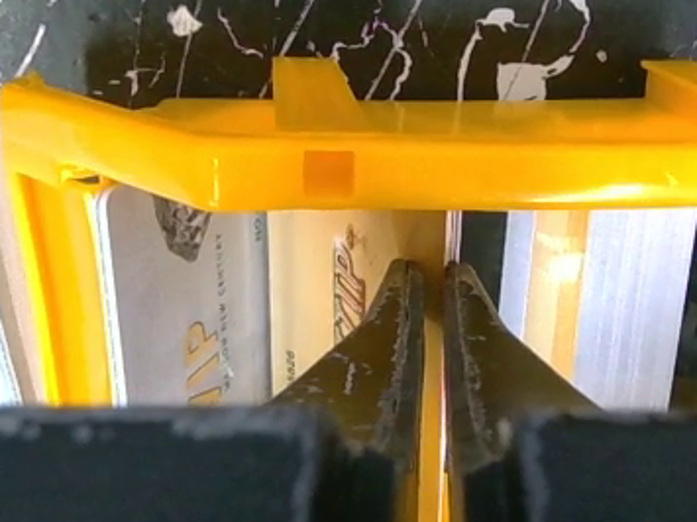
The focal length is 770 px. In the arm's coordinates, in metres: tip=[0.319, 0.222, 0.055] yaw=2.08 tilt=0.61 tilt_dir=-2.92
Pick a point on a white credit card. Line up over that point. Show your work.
White credit card: at (183, 267)
Where the gripper would land: (433, 281)
Gap right in the image ≈ -0.048 m
Gap up in the image ≈ 0.005 m
Image right, in the arm's axes = (cos(yaw), sin(yaw)) = (cos(2.08), sin(2.08)) = (-0.487, 0.873)
Image up, in the arm's axes = (-sin(yaw), cos(yaw)) = (-0.873, -0.487)
Move = gap right × image right + gap up × image up = -0.048 × (-0.487, 0.873) + 0.005 × (-0.873, -0.487) = (0.019, -0.044) m
Target = tip + move = (0.319, 0.222) + (0.019, -0.044) = (0.338, 0.178) m
Length of the move = √(0.019² + (-0.044)²) = 0.048 m
Already lined up (within 0.02 m)? 0.048 ≥ 0.02, so no
